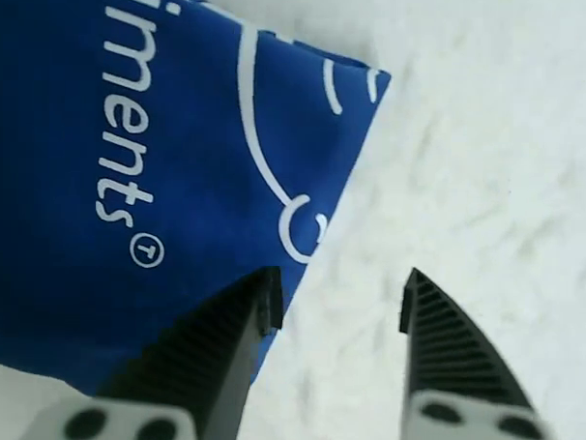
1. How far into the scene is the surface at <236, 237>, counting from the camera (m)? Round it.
0.15 m
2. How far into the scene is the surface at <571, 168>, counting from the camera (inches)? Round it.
6 in
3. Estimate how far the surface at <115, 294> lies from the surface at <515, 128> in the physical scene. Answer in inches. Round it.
6 in
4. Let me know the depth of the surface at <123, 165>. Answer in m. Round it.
0.14 m
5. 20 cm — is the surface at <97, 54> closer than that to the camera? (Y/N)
Y
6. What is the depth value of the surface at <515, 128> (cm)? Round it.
14 cm
